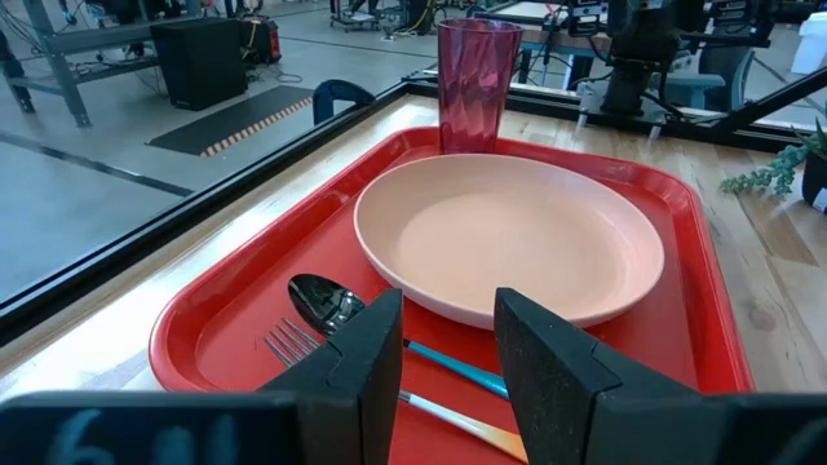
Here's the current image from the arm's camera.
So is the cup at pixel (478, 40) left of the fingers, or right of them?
right
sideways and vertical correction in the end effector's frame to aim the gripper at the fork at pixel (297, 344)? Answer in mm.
89 left and 106 down
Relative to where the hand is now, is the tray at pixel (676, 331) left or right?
right
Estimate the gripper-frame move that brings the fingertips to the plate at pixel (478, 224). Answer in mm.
48 right, 69 down and 280 forward
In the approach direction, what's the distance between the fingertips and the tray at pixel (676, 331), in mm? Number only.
161
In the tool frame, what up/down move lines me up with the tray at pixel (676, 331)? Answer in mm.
111 down
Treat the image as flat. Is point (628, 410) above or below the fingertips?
below
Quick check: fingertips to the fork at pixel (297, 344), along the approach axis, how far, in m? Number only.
0.138
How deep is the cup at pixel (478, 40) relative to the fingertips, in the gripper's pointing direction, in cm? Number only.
34.6
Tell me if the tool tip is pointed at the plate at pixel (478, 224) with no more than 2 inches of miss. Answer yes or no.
no
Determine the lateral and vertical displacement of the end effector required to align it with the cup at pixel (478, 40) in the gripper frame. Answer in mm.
49 right and 95 up
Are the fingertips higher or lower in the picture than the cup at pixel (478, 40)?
lower
